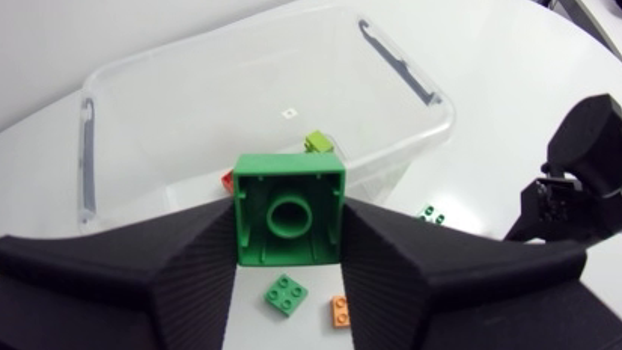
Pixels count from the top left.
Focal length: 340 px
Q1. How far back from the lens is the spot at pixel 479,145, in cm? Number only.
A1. 44.4

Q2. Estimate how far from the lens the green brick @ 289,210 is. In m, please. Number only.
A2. 0.111

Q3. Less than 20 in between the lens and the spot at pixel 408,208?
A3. Yes

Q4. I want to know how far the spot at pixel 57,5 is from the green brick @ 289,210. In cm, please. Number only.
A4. 54.1

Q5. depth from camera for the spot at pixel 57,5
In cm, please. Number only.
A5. 37.7

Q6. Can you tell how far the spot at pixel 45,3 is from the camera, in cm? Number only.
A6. 36.2

